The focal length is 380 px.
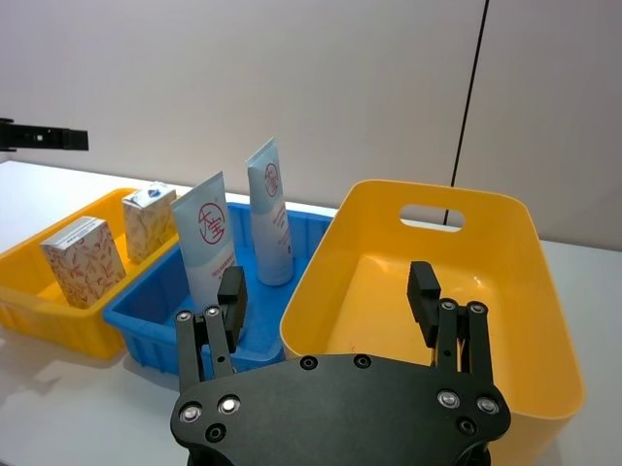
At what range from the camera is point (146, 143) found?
2.332ft

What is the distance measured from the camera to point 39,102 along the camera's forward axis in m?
0.736

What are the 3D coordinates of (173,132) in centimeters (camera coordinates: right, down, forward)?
(-25.0, -17.7, 68.2)

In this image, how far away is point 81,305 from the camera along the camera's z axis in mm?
407

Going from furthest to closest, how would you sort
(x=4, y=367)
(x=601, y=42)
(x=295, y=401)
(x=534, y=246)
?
(x=601, y=42)
(x=4, y=367)
(x=534, y=246)
(x=295, y=401)

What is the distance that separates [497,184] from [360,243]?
0.797ft

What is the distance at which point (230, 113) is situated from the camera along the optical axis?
62.9 centimetres

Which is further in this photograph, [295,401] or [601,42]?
[601,42]

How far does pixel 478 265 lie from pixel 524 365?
0.146 metres

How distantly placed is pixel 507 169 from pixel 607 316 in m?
0.224

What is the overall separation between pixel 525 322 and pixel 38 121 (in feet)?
2.979

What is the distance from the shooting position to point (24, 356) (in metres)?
0.386

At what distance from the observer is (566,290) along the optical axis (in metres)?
0.467

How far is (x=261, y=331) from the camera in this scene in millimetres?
407

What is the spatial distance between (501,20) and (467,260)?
0.970 feet

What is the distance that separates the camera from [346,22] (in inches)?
20.05

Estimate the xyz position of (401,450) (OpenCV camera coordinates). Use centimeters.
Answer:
(2.2, 5.5, 9.5)

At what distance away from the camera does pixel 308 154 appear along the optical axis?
62.6 cm

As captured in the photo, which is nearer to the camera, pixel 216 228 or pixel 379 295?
pixel 216 228

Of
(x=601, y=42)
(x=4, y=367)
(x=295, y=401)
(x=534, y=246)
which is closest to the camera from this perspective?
(x=295, y=401)

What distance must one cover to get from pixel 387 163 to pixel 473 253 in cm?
22.4

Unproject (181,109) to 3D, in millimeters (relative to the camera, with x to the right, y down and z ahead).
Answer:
(-226, -209, 652)
